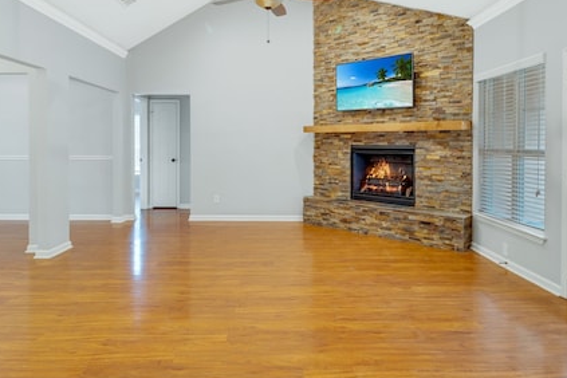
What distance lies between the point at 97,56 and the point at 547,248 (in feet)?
19.1

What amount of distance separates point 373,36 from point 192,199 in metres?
3.82

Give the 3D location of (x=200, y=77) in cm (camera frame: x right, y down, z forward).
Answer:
(-139, -187, 710)

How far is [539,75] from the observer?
3.90 meters

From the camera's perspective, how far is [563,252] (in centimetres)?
362

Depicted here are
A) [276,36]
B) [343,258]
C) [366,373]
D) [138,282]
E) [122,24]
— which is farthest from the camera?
[276,36]

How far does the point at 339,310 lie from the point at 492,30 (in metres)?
3.45

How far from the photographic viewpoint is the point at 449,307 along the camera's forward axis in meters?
3.43

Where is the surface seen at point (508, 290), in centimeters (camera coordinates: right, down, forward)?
(192, 86, 385)

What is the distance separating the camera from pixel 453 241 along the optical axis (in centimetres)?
522

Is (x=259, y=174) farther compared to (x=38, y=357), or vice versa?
(x=259, y=174)

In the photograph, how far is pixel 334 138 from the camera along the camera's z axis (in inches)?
266

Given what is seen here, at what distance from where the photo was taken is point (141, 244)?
5531 mm

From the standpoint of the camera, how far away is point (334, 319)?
316cm

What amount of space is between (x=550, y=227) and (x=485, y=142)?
4.69 feet

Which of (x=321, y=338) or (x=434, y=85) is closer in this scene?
(x=321, y=338)

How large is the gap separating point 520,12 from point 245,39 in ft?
13.7

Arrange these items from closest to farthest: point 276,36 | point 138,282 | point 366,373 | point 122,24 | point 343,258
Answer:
point 366,373
point 138,282
point 343,258
point 122,24
point 276,36

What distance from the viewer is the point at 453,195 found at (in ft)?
18.0

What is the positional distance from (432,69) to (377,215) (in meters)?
2.05

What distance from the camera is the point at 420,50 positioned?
5.67 m

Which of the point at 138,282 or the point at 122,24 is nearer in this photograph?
the point at 138,282

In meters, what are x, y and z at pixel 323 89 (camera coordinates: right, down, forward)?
(0.64, -1.60, 6.84)
